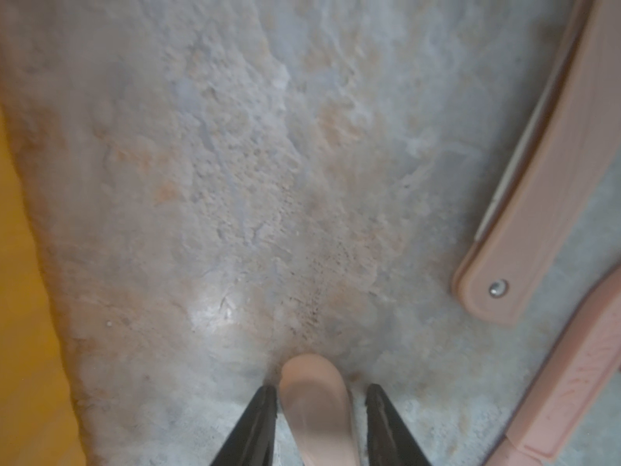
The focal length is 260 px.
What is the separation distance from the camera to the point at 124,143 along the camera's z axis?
0.076m

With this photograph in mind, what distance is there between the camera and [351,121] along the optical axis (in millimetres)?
74

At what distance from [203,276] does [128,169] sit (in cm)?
3.6

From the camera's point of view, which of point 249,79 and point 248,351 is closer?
point 249,79

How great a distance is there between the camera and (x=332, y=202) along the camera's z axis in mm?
79

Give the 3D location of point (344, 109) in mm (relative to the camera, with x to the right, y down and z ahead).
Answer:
(10, -32, 73)

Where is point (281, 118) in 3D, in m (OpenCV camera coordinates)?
(-0.008, -0.029, 0.074)

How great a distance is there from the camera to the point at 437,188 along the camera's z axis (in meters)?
0.078

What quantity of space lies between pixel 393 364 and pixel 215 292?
0.222 feet

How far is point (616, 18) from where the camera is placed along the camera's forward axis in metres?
0.060

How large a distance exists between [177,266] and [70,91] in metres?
0.051

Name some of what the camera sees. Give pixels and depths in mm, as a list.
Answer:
- pink knife (316,424): 88 mm
- bench (219,181): 78 mm

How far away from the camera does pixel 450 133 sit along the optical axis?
74 millimetres

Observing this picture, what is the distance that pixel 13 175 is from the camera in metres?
0.074

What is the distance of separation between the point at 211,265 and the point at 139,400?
0.196 feet

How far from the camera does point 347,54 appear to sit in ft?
0.230
